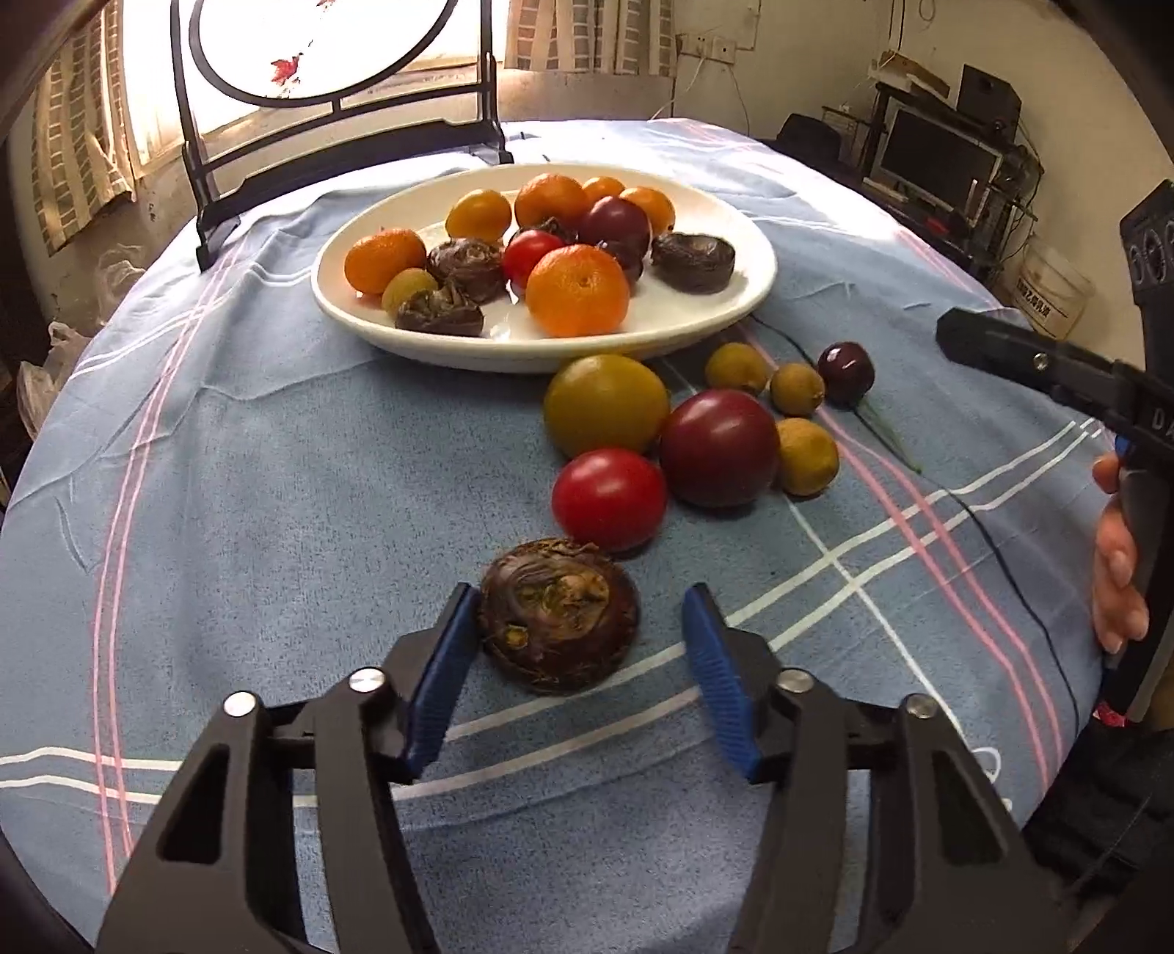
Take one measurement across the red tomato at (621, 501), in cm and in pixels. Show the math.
Real size ~ 3.1 cm
Edges: (557, 479), (662, 516)
Apparent size = sqrt((662 - 557)**2 + (516 - 479)**2) = 111 px
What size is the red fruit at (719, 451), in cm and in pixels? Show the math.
Real size ~ 3.6 cm
Edges: (719, 390), (719, 507)
Apparent size = 507 - 390 = 117 px
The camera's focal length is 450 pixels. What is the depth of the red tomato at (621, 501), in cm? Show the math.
Depth = focal length * real size / apparent size = 450 * 3.1 / 111 = 12.6 cm
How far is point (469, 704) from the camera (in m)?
0.107
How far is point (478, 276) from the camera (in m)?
0.197
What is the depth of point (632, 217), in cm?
21.2
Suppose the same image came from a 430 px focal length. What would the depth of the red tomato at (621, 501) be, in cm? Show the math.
Depth = focal length * real size / apparent size = 430 * 3.1 / 111 = 12.0 cm
